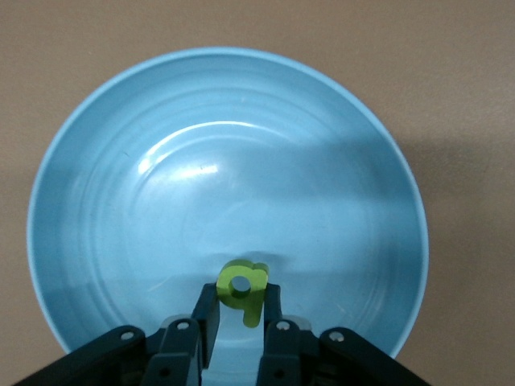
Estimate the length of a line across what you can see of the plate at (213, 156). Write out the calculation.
Physical size ≈ 18.8 cm
Opposite edges: (31, 197), (422, 203)
Size in the image = √((422 − 31)² + (203 − 197)²) = 391 px
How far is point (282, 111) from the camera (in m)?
0.159
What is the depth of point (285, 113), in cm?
15.9
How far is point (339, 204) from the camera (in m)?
0.167
